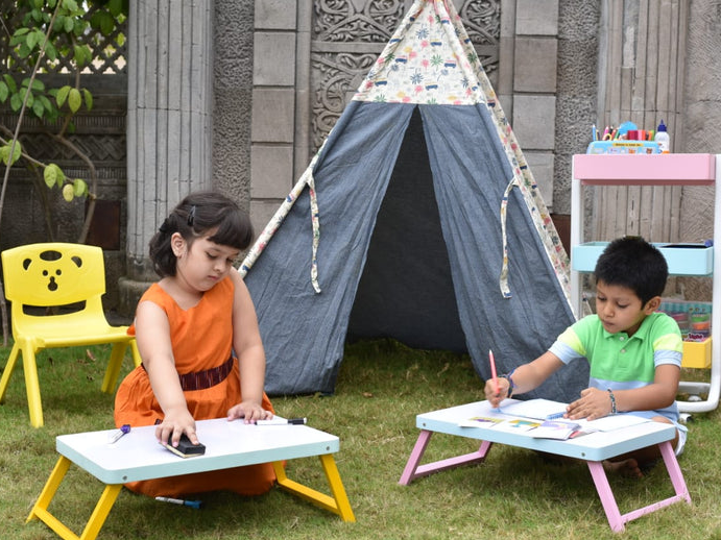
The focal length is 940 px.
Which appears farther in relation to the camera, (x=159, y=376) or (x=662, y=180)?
(x=662, y=180)

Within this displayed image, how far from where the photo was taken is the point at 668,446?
285cm

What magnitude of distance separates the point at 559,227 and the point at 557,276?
2.44 metres

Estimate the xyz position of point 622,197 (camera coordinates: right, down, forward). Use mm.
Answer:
(1701, -471, 6089)

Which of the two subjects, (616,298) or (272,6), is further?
(272,6)

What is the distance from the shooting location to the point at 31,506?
283cm

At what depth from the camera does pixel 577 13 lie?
6270 mm

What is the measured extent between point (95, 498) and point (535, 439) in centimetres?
133

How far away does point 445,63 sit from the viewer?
420 centimetres

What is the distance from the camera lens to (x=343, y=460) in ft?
10.9

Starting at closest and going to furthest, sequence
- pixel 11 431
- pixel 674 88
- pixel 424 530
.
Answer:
pixel 424 530
pixel 11 431
pixel 674 88

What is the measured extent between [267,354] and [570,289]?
4.62ft

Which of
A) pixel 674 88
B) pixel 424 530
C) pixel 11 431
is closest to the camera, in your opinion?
pixel 424 530

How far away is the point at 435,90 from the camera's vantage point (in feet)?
13.9

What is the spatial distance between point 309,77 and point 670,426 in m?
4.18

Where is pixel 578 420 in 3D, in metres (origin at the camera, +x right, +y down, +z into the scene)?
(0.66, 0.46, 2.85)

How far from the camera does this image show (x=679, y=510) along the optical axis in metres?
2.74

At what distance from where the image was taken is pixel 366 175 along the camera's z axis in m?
4.26

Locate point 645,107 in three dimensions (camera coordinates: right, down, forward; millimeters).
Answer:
(1841, -1049, 6055)

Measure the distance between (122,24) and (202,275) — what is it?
411 cm

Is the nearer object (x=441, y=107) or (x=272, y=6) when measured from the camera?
(x=441, y=107)

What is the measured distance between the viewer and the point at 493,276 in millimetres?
4134

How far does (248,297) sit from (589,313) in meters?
2.44
